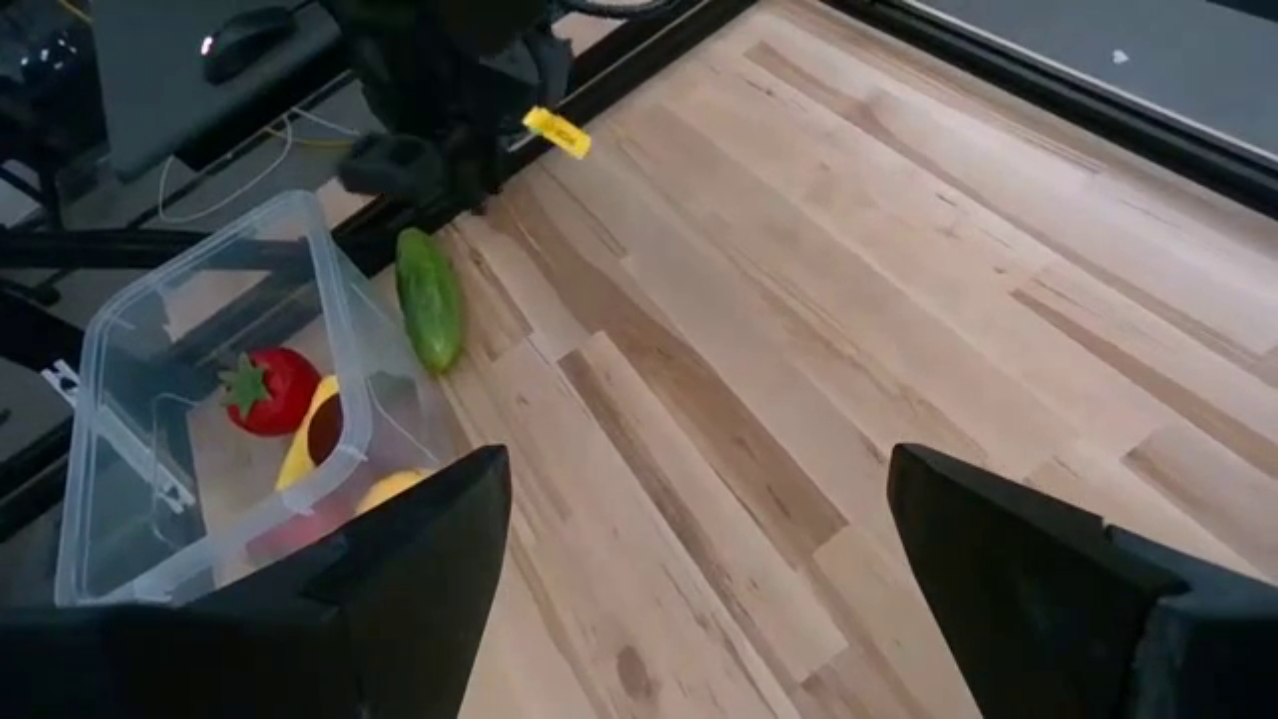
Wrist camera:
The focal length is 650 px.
Does the cucumber at column 428, row 288 need to be pushed right or left to be horizontally centred in the photo?
=> right
Is the cucumber at column 428, row 288 too broad to fit between fingers with a 0.08 metres opening?
=> no
how far and which way, in camera directions (left/right, up/down, forward/back), is the cucumber at column 428, row 288 from the small red tomato at column 272, row 382?
=> right 0.110 metres, up 0.077 metres, forward 0.034 metres
